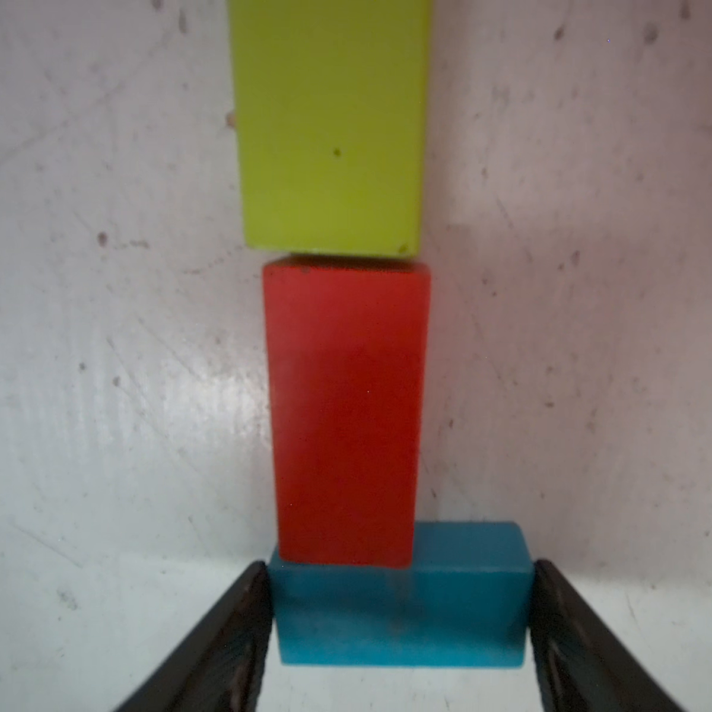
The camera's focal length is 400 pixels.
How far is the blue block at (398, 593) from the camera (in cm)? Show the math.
Physical span ≈ 5.9 cm
Edge pixels: (271, 593), (529, 595)
Span in the image = sqrt((529 - 271)^2 + (595 - 593)^2) = 258 px
Distance from the camera = focal length * physical span / span in the image = 400 * 5.9 / 258 = 9.1 cm
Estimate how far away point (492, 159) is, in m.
0.076
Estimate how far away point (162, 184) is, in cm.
7.8
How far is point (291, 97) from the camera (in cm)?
6.3
